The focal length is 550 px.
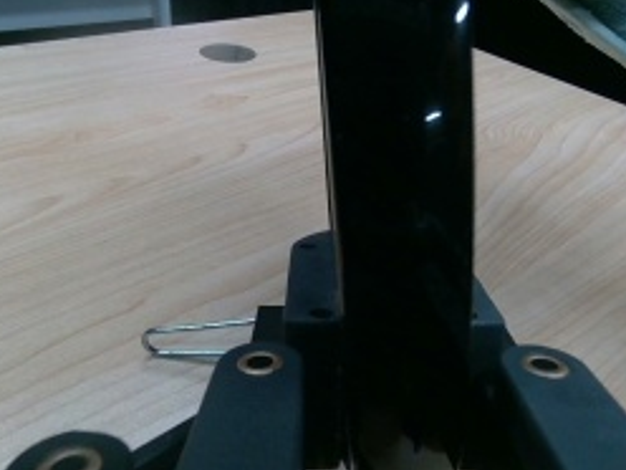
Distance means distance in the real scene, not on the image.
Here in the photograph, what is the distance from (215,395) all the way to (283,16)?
23.45 inches

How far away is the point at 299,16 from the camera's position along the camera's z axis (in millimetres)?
610

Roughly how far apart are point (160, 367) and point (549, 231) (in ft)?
0.728

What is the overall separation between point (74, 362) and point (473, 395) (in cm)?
16.5

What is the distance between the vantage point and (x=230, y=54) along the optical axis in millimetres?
485

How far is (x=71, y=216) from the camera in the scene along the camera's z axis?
271 mm

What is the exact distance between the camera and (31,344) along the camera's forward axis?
203 millimetres

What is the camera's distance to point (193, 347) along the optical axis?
21.1 cm

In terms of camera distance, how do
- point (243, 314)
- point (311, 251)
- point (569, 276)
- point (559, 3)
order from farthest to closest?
1. point (569, 276)
2. point (243, 314)
3. point (559, 3)
4. point (311, 251)

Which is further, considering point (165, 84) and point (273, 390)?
point (165, 84)

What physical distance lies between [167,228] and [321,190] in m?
0.092

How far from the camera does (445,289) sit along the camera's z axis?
6.4cm

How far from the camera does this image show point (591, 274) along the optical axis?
0.277 m

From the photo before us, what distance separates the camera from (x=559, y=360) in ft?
0.244

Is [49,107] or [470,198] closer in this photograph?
[470,198]

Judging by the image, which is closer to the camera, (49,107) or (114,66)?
(49,107)

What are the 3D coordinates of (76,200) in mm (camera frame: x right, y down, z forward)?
(-121, -17, 282)

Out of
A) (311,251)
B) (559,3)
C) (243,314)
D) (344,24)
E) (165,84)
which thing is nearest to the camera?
(344,24)

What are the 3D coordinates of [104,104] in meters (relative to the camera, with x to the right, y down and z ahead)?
(-0.142, -0.089, 0.376)

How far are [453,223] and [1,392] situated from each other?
18.2 cm

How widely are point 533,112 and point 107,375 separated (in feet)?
1.287

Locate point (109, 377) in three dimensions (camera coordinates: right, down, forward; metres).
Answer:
(-0.073, 0.051, 0.195)

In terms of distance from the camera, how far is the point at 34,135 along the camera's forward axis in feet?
1.085
